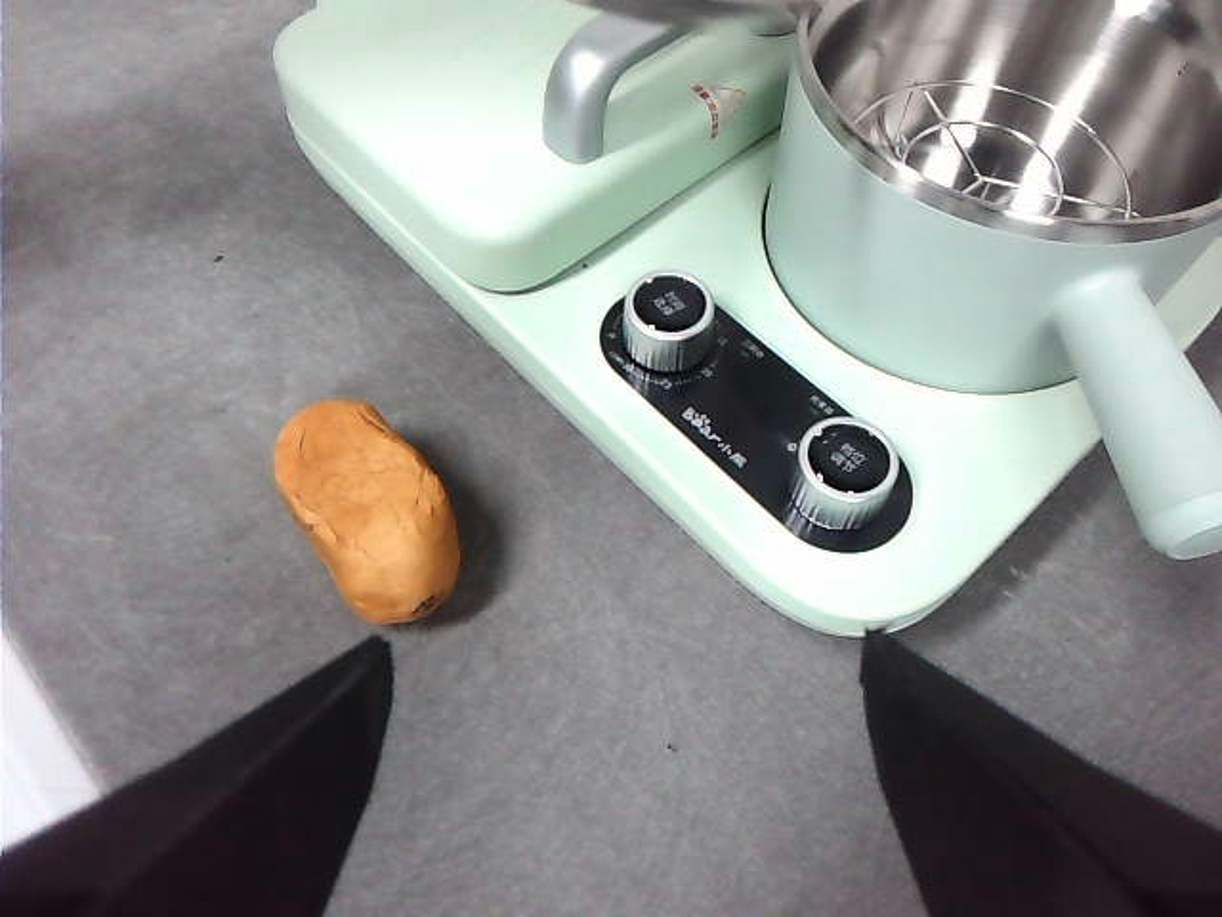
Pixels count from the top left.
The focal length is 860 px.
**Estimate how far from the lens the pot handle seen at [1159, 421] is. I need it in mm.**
Roughly 238 millimeters.

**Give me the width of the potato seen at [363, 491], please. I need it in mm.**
Roughly 47 millimeters.

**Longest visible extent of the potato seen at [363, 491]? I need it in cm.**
Roughly 9 centimeters.

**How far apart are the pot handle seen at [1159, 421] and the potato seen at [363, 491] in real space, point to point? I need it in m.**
Roughly 0.25 meters.

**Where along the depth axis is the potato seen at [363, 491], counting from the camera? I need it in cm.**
Roughly 31 centimeters.

